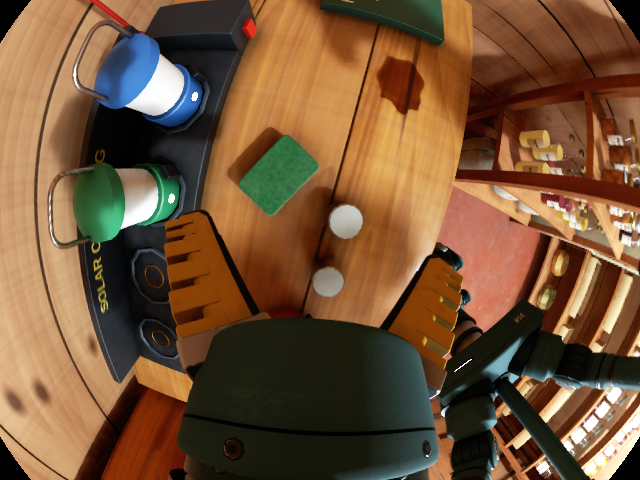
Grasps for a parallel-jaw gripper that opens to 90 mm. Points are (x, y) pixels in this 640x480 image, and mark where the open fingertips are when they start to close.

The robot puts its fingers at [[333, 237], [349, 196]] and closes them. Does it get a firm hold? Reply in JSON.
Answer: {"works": true}

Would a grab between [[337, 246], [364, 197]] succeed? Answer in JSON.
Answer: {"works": true}

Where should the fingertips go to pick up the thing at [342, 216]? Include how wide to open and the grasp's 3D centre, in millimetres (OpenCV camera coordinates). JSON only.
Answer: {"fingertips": [[326, 235], [357, 199]], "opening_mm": 68, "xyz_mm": [31, -32, 323]}

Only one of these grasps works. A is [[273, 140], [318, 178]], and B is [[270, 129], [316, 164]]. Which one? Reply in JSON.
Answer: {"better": "A", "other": "finger_hits_object"}

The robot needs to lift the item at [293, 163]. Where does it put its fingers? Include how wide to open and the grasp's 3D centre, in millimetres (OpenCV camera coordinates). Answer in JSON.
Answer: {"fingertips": [[257, 154], [301, 197]], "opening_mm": 87, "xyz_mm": [-56, -89, 301]}

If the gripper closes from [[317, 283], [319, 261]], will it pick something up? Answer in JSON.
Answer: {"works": false, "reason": "too_narrow"}

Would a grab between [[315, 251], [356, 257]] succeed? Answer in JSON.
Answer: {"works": false, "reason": "slips"}

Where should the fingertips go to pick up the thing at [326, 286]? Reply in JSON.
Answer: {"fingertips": [[304, 279], [347, 267]]}

